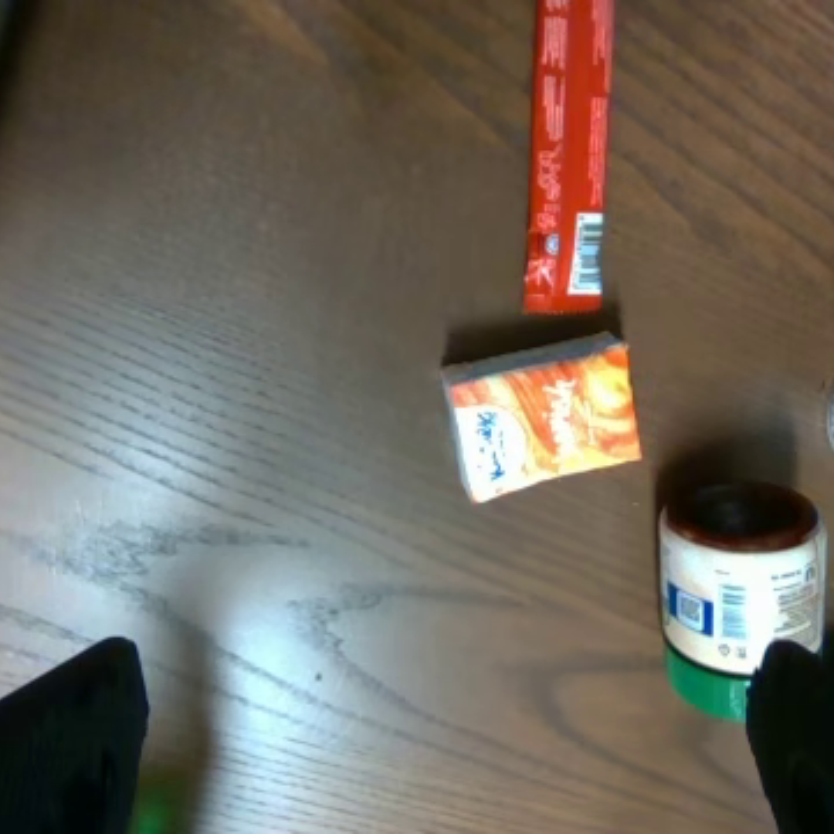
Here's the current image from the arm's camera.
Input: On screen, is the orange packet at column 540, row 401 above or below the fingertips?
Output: Above
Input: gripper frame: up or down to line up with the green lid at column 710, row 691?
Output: Down
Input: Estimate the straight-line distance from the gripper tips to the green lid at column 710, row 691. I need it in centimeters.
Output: About 26.7 cm
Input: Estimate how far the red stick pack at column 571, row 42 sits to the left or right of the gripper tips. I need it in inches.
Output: Right by 1.9 in
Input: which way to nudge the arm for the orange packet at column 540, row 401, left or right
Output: Right
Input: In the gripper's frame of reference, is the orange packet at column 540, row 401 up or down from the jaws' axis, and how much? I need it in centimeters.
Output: Down by 5.1 cm
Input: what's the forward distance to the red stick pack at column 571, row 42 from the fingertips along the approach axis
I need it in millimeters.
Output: About 242 mm
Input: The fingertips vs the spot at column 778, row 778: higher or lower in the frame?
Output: Higher
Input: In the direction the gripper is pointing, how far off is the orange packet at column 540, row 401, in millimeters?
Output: About 195 mm
